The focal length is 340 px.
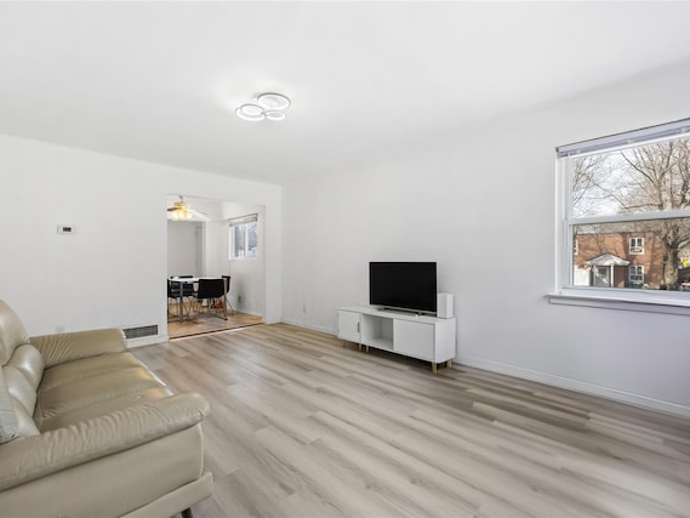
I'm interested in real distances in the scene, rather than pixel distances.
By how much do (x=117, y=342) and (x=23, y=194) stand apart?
261cm

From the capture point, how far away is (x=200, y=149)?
165 inches

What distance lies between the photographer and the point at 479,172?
140 inches

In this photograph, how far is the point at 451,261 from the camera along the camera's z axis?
3.78 metres

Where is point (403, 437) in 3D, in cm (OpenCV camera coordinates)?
(38, 118, 223)

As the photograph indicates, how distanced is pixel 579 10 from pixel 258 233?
5.69m

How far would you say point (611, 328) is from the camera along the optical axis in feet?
9.05

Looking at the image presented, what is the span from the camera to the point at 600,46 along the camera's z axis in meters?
2.23

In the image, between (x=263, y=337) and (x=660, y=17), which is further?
(x=263, y=337)

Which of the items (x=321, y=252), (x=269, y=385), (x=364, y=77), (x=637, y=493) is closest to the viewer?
(x=637, y=493)

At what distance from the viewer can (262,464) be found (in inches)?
76.5

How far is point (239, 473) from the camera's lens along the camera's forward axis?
1.86 metres

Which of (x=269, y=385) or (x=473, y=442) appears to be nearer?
(x=473, y=442)

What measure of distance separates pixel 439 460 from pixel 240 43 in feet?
9.31

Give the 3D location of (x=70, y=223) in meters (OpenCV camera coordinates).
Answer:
(-3.39, -0.43, 4.14)

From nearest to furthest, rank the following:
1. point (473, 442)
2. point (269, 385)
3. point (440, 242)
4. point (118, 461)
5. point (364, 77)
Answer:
point (118, 461), point (473, 442), point (364, 77), point (269, 385), point (440, 242)

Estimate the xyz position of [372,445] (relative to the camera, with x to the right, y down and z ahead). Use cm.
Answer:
(18, 118, 213)

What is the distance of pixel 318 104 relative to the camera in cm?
302

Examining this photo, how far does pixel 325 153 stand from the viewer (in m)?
4.45

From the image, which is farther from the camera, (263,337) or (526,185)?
(263,337)

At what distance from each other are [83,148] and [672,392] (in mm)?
6393

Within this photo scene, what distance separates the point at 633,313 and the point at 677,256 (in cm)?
53

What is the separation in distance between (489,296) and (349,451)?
2.18 metres
